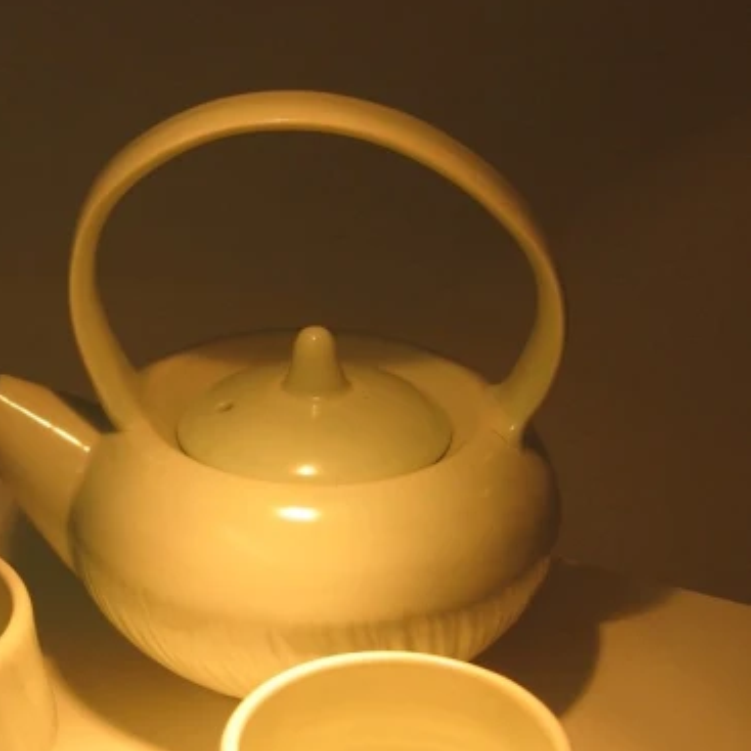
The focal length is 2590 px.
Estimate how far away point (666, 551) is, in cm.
106.9
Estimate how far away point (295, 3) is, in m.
1.028
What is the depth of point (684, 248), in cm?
100.3
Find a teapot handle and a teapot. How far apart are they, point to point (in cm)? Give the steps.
Teapot handle: at (320, 121), depth ≈ 78.4 cm
Teapot: at (289, 453), depth ≈ 80.3 cm
Gap across the image ≈ 10.1 cm
Depth gap = 80.3 - 78.4 = 1.9 cm
Straight-line distance = √(gap across the image² + depth gap²) = √(10.1² + 1.9²) = 10.3 cm
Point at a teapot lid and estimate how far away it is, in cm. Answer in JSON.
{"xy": [314, 420], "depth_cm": 81.2}
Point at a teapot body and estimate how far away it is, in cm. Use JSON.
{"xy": [312, 535], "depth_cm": 77.7}
